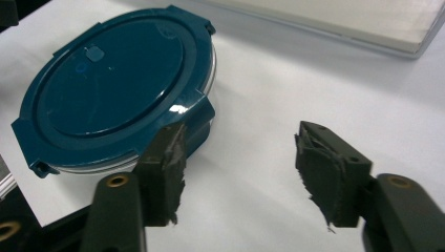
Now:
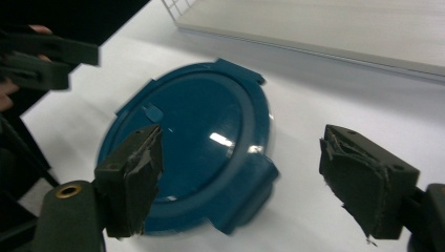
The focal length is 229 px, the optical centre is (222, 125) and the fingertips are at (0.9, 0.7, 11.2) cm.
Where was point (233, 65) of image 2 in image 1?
[185, 12]
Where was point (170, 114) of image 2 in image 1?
[111, 55]
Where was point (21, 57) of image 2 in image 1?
out of view
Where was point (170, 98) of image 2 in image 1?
[114, 40]
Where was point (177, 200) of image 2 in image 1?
[108, 133]
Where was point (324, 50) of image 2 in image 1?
[280, 16]
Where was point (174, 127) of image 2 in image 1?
[114, 66]
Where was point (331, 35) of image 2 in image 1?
[288, 1]
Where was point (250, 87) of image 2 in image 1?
[197, 32]
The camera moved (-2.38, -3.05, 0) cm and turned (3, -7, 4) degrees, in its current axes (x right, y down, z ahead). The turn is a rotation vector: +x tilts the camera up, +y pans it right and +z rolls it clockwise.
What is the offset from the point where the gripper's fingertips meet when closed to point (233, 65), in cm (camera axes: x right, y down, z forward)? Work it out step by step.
Match in image 1: (185, 12)
Lens distortion: small
Without the rotation = (185, 12) rotated by (-3, 7, -4) degrees = (207, 30)
Disparity in y = 30 - 65 = -35 px
Pixels from centre = 30 - 125 = -95 px
Depth = (focal length · move down - pixels from centre · move ahead) / disparity = (229 · (-3.05) - (-95) · 0) / (-35) = (-698.45 - 0) / (-35) = -698.45 / (-35) = 20.0 cm
Right of the camera = (x - centre x) · depth / focal length = (233 - 222) · 20.0 / 229 = 1.0 cm
Down from the camera = (y - centre y) · depth / focal length = (65 - 125) · 20.0 / 229 = -5.2 cm
Offset = (right, down, depth) - fingertips = (1.0, -5.2, 20.0) - (0.9, 0.7, 11.2) = (0.1, -5.9, 8.8) cm
Between the fingers? no
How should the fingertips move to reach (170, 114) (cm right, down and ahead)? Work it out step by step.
Match in image 1: (111, 55)
Lens distortion: small
Without the rotation = (111, 55) rotated by (-3, 7, -4) degrees = (141, 77)
Disparity in y = 77 - 114 = -37 px
Pixels from centre = 77 - 125 = -48 px
Depth = (focal length · move down - pixels from centre · move ahead) / disparity = (229 · (-3.05) - (-48) · 0) / (-37) = (-698.45 - 0) / (-37) = -698.45 / (-37) = 18.9 cm
Right of the camera = (x - centre x) · depth / focal length = (170 - 222) · 18.9 / 229 = -4.3 cm
Down from the camera = (y - centre y) · depth / focal length = (114 - 125) · 18.9 / 229 = -0.9 cm
Offset = (right, down, depth) - fingertips = (-4.3, -0.9, 18.9) - (0.9, 0.7, 11.2) = (-5.2, -1.6, 7.7) cm
Between the fingers? no
